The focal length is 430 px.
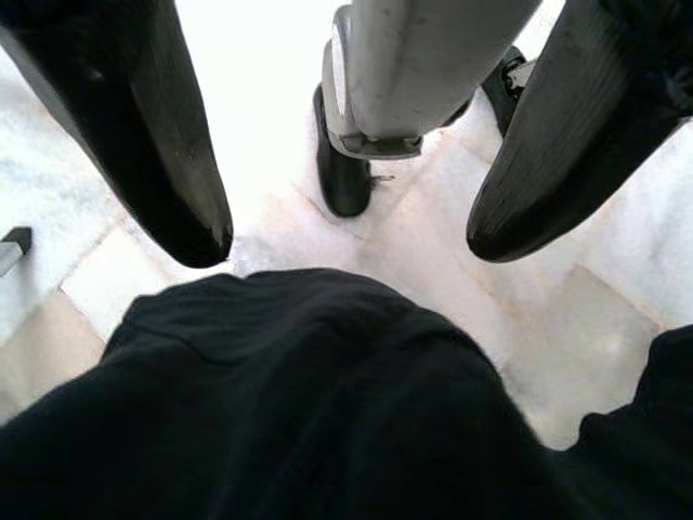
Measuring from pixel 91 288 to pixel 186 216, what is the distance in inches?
23.67

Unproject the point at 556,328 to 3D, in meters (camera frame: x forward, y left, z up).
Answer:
(0.649, -0.317, -0.090)

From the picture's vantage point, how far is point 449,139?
0.626 metres

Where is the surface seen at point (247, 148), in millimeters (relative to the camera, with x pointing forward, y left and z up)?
(604, 138, 168)

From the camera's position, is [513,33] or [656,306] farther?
[656,306]

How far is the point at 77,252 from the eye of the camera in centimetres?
58.8

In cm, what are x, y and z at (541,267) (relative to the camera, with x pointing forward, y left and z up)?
(64.6, -29.4, 0.3)

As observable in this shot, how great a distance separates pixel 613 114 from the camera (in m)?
0.069

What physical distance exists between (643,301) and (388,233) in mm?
417

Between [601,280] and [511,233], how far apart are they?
0.669m

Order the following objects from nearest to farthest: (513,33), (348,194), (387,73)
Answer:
(513,33)
(387,73)
(348,194)

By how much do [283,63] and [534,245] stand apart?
1.971ft

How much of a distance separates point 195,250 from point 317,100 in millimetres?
560

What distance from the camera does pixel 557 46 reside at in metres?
0.076

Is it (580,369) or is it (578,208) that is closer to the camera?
(578,208)

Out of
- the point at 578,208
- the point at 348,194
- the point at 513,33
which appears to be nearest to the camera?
the point at 578,208

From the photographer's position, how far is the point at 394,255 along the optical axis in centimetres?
62.0

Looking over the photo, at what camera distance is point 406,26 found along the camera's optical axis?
161mm

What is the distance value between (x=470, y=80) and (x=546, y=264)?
20.37 inches

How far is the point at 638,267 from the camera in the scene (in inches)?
26.20

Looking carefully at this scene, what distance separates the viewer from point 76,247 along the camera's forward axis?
0.588 metres

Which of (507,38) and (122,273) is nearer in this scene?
(507,38)

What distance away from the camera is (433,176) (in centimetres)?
62.5
